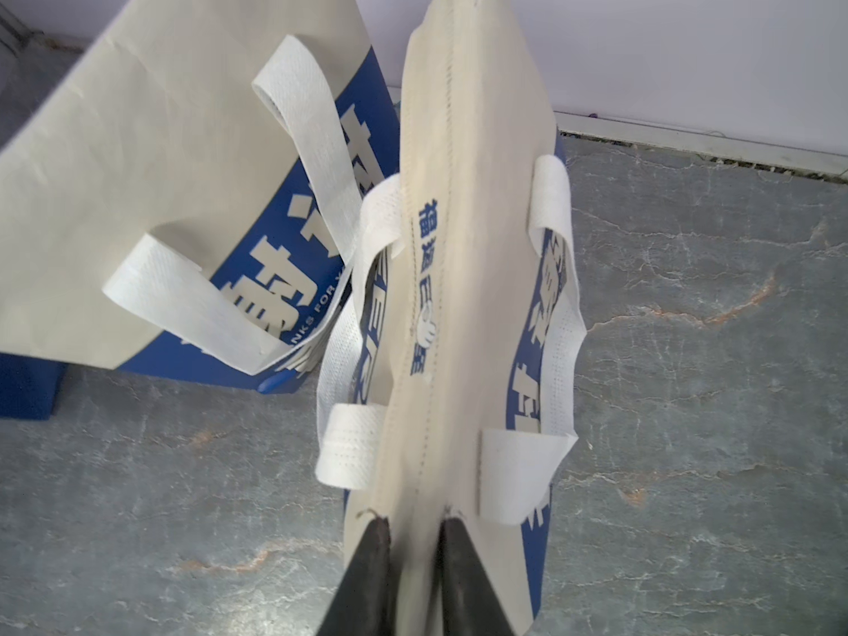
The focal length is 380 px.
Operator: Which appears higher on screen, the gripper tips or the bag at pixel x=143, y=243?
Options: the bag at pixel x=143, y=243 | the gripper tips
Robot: the bag at pixel x=143, y=243
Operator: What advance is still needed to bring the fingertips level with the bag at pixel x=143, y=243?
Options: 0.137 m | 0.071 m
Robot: 0.071 m
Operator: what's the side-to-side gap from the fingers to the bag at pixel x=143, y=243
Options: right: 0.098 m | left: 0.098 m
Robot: left: 0.098 m
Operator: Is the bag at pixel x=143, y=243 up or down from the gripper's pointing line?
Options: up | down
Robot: up
